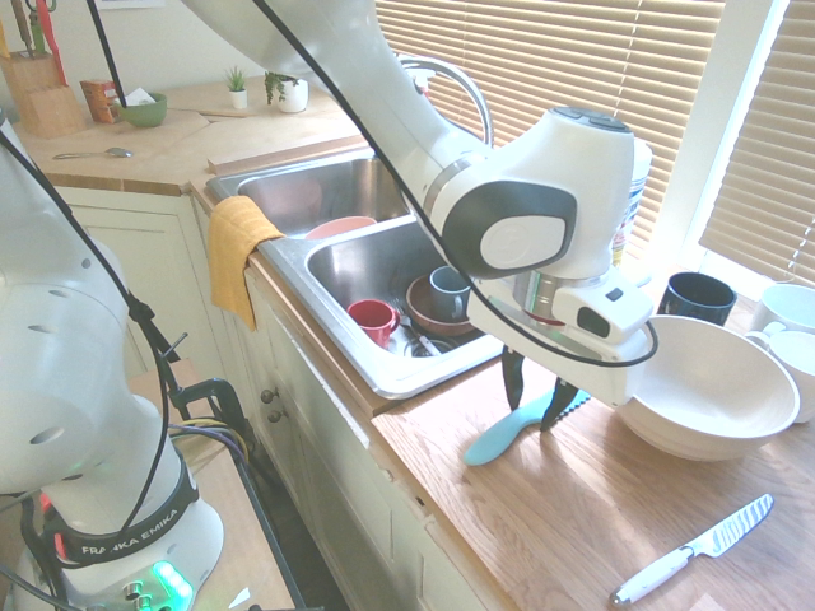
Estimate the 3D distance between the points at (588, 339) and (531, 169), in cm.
16.7
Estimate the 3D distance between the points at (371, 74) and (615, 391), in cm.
34.8
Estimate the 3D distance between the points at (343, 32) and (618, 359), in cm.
33.8
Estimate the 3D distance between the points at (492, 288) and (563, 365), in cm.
10.9
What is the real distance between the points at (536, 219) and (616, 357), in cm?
15.4
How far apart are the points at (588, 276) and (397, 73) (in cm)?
23.7
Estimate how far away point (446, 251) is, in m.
0.398
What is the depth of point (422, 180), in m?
0.436
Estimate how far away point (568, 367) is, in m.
0.501
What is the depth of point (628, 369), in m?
0.444
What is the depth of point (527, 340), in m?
0.531
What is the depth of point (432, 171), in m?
0.427
